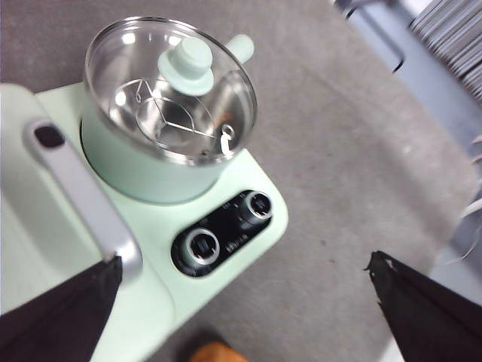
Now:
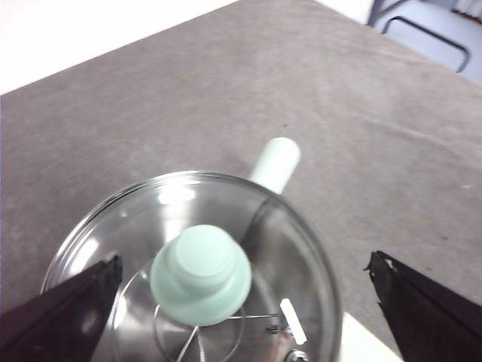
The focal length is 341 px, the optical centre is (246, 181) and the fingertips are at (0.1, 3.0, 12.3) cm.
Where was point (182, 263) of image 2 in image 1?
[185, 49]
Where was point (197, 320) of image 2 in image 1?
[181, 89]
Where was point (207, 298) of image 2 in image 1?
[189, 79]
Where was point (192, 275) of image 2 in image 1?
[188, 59]
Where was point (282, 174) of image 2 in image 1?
[242, 56]
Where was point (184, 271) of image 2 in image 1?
[185, 53]
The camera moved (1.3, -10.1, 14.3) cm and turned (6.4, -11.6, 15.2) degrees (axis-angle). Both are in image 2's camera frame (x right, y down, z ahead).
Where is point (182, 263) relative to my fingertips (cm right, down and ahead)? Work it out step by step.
Match in image 1: (185, 49)
Lens distortion: small
With the camera's turn undone = (185, 49) rotated by (-6.4, 11.6, -15.2) degrees = (229, 104)
Parallax in y = 104 - 263 = -159 px
Pixels from centre = 104 - 181 = -77 px
Depth = (focal length * move down - pixels from centre * move ahead) / parallax = (341 * (-10.1) - (-77) * 14.3) / (-159) = (-3444.1 - (-1101.1)) / (-159) = -2343 / (-159) = 14.7 cm
Right of the camera = (x - centre x) * depth / focal length = (182 - 246) * 14.7 / 341 = -2.8 cm
Down from the camera = (y - centre y) * depth / focal length = (263 - 181) * 14.7 / 341 = 3.5 cm
From the fingertips = (right, down, depth) - fingertips = (-2.8, 3.5, 14.7) - (0.1, 3.0, 12.3) = (-2.9, 0.5, 2.4) cm
Would closing now pinch that exact spot? no
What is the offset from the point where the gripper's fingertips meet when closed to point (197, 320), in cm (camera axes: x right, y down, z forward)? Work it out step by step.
Match in image 1: (181, 89)
Lens distortion: small
With the camera's turn undone = (181, 89) rotated by (-6.4, 11.6, -15.2) degrees = (235, 140)
Parallax in y = 140 - 320 = -180 px
Pixels from centre = 140 - 181 = -41 px
Depth = (focal length * move down - pixels from centre * move ahead) / parallax = (341 * (-10.1) - (-41) * 14.3) / (-180) = (-3444.1 - (-586.3)) / (-180) = -2857.8 / (-180) = 15.9 cm
Right of the camera = (x - centre x) * depth / focal length = (197 - 246) * 15.9 / 341 = -2.3 cm
Down from the camera = (y - centre y) * depth / focal length = (320 - 181) * 15.9 / 341 = 6.5 cm
From the fingertips = (right, down, depth) - fingertips = (-2.3, 6.5, 15.9) - (0.1, 3.0, 12.3) = (-2.4, 3.5, 3.6) cm
Would closing now pinch that exact spot? no
